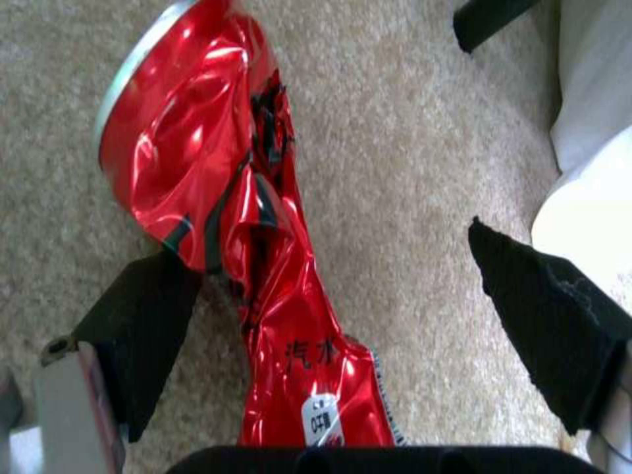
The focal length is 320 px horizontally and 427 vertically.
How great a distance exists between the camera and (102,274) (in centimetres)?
10.1

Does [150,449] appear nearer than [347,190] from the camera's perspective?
Yes

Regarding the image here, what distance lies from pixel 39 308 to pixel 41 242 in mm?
14

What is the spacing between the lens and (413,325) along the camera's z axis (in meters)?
0.174

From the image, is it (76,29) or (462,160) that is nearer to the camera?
(76,29)

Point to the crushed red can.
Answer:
(217, 185)

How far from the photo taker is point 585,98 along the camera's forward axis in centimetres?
28.7

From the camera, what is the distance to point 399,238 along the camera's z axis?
0.578 feet

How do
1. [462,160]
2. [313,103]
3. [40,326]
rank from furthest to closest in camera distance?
[462,160], [313,103], [40,326]

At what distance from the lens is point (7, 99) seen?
0.091 metres

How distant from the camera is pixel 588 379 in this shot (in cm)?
7.8

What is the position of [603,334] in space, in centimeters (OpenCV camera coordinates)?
(6.7, 1.8, 7.5)

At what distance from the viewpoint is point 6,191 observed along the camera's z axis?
9.0 cm

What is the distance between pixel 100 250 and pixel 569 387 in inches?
5.48

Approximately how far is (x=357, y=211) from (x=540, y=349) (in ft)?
0.288

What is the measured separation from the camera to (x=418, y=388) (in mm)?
170

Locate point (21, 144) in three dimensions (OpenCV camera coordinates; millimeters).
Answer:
(-86, -19, 92)

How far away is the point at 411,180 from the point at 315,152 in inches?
2.67
